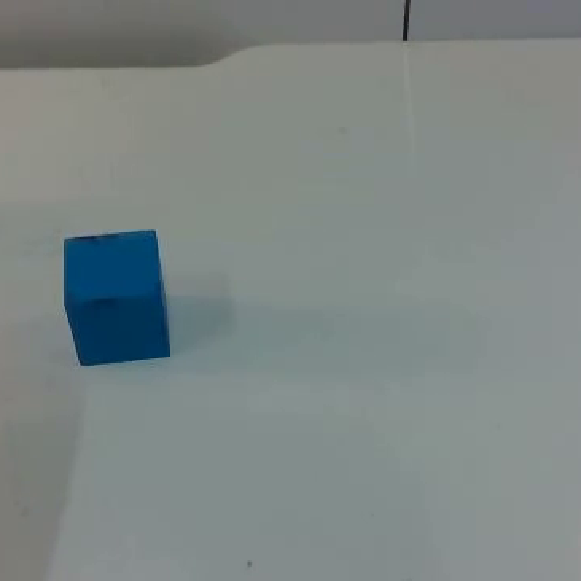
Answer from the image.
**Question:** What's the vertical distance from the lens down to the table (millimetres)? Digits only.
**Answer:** 385

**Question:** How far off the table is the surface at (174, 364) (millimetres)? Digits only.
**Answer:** 0

